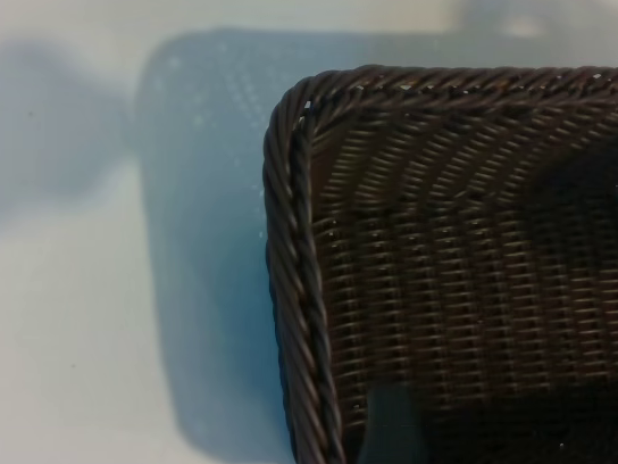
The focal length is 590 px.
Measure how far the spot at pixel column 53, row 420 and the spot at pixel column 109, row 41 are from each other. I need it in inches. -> 7.0
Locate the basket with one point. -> column 295, row 309
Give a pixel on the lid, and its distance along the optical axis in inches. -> not in the image
